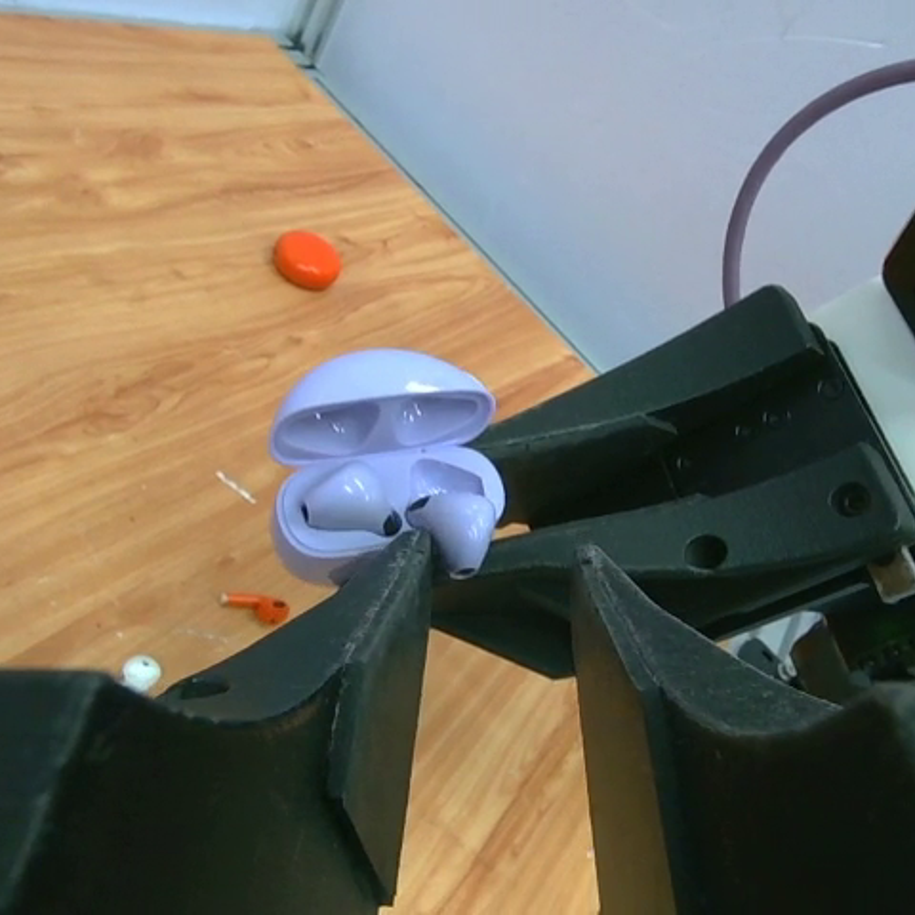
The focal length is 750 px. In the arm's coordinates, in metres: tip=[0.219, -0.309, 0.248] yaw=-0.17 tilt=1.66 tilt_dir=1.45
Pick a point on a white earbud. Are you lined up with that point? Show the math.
White earbud: at (460, 519)
Going straight down, the gripper lands at: (475, 578)
Gap right in the image ≈ -0.009 m
Gap up in the image ≈ 0.005 m
Image right, in the arm's axes = (cos(yaw), sin(yaw)) = (cos(-0.17), sin(-0.17)) = (0.986, -0.169)
Image up, in the arm's axes = (-sin(yaw), cos(yaw)) = (0.169, 0.986)
Move = gap right × image right + gap up × image up = -0.009 × (0.986, -0.169) + 0.005 × (0.169, 0.986) = (-0.008, 0.006) m
Target = tip + move = (0.219, -0.309) + (-0.008, 0.006) = (0.211, -0.303) m
Distance to move = √((-0.008)² + 0.006²) = 0.010 m
Lined up (within 0.02 m)? 0.010 < 0.02, so yes
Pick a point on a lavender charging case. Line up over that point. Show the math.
Lavender charging case: at (397, 410)
Going straight down, the gripper lands at: (475, 578)
Gap right in the image ≈ -0.028 m
Gap up in the image ≈ 0.016 m
Image right, in the arm's axes = (cos(yaw), sin(yaw)) = (cos(-0.17), sin(-0.17)) = (0.986, -0.169)
Image up, in the arm's axes = (-sin(yaw), cos(yaw)) = (0.169, 0.986)
Move = gap right × image right + gap up × image up = -0.028 × (0.986, -0.169) + 0.016 × (0.169, 0.986) = (-0.025, 0.021) m
Target = tip + move = (0.219, -0.309) + (-0.025, 0.021) = (0.194, -0.288) m
Distance to move = √((-0.025)² + 0.021²) = 0.033 m
Already lined up (within 0.02 m)? 0.033 ≥ 0.02, so no
